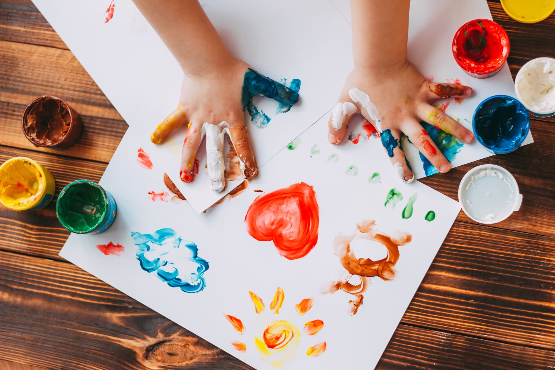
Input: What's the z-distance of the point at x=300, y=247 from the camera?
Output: 41.2 centimeters
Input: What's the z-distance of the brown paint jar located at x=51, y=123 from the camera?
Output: 43.0 centimeters
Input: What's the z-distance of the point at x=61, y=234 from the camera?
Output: 43.0 centimeters
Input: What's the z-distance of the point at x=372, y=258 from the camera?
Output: 40.6 centimeters
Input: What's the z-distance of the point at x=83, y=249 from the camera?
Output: 42.7 centimeters
